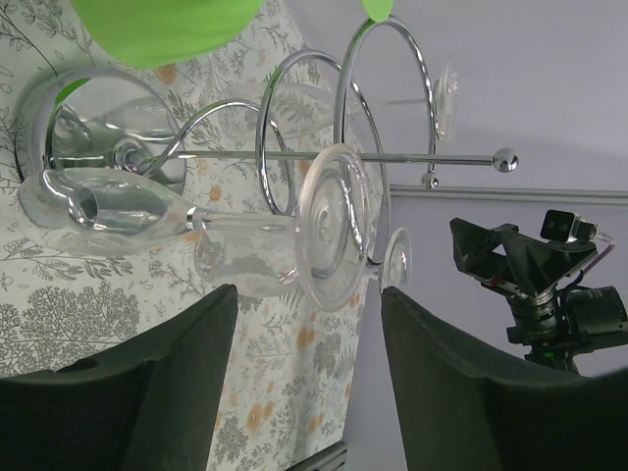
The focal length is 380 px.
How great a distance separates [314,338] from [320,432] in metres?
0.24

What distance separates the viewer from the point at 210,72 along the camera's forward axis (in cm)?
42.9

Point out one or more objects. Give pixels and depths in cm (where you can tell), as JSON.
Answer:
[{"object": "clear wine glass", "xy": [196, 221]}, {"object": "rack", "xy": [294, 156], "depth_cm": 26.5}]

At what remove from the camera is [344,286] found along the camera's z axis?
6.84 inches

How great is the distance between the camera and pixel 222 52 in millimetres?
444

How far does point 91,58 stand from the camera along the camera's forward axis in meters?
0.30

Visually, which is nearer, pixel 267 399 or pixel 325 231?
pixel 325 231

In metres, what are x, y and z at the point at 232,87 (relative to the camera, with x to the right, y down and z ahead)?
(-0.103, -0.187, 0.466)

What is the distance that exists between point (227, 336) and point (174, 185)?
0.978 ft

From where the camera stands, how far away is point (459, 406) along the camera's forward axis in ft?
0.22

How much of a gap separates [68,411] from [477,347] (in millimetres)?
77

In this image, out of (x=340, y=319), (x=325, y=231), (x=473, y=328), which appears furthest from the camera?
(x=473, y=328)

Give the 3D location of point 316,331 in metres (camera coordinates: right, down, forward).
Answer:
(0.000, 0.183, 0.771)

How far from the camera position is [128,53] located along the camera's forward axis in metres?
0.23

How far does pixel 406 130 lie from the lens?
848mm

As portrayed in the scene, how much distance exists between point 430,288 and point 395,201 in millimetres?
286

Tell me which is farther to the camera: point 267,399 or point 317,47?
point 317,47

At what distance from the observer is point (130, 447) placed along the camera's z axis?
66mm
